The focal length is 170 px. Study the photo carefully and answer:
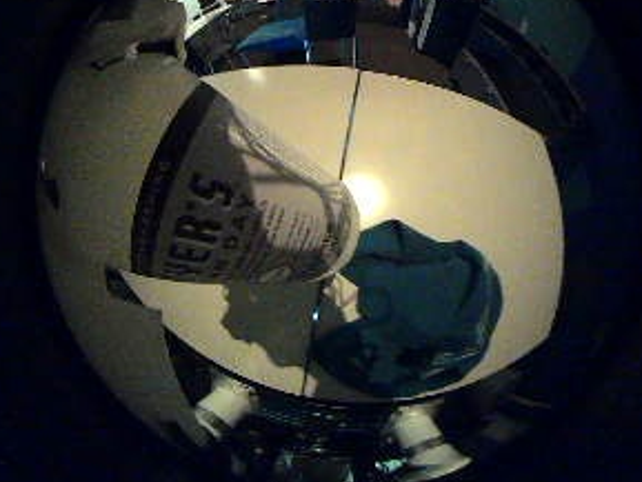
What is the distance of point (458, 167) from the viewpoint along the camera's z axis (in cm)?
27.8

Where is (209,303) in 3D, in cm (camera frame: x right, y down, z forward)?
(-22.6, 14.0, 31.4)

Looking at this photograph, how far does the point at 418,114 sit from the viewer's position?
29.0cm

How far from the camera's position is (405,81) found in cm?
29.6

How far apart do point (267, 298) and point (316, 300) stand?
0.086 m

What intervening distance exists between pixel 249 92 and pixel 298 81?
0.155m

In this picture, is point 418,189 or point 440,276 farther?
point 418,189

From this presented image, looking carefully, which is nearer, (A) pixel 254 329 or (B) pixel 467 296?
(B) pixel 467 296

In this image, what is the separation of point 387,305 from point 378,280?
39 mm

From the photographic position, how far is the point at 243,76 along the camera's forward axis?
36.0 cm

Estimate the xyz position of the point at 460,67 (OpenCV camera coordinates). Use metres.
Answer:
(1.518, -1.753, 0.715)

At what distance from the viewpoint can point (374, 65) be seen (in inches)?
44.03

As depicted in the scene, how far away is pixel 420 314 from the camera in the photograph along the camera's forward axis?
0.196 meters

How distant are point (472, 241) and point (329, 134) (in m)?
0.384

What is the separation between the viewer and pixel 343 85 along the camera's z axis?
0.308m

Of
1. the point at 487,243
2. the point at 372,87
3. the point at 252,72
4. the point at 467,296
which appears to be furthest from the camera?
the point at 252,72

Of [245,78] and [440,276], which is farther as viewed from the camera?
[245,78]

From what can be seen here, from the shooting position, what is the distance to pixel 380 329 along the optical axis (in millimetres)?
236

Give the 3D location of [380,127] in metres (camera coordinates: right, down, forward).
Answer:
(0.131, -0.244, 0.294)

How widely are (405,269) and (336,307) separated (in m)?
0.130

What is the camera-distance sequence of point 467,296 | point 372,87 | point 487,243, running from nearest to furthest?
point 467,296, point 487,243, point 372,87

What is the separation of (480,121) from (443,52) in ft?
7.725

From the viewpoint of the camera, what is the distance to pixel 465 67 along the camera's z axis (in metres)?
0.656
